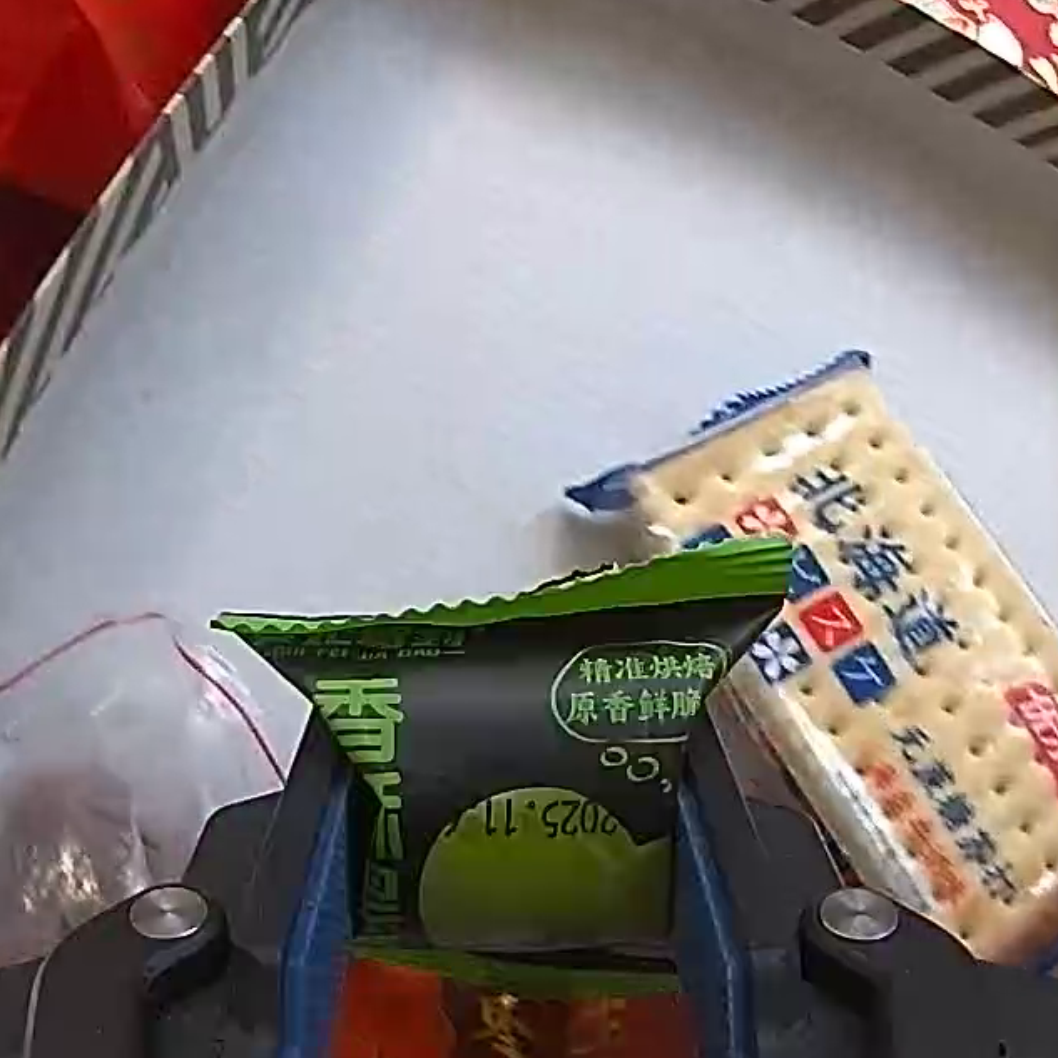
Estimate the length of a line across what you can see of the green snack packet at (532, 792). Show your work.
Real size: about 3.7 cm
Edges: (504, 599), (555, 948)
Apparent size = sqrt((555 - 504)^2 + (948 - 599)^2) = 353 px
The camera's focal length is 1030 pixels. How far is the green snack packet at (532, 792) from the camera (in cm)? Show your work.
Depth = focal length * real size / apparent size = 1030 * 3.7 / 353 = 10.8 cm
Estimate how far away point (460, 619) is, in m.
0.107
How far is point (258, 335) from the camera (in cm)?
19.2
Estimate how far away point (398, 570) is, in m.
0.183
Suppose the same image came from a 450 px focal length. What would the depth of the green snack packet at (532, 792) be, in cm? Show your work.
Depth = focal length * real size / apparent size = 450 * 3.7 / 353 = 4.7 cm
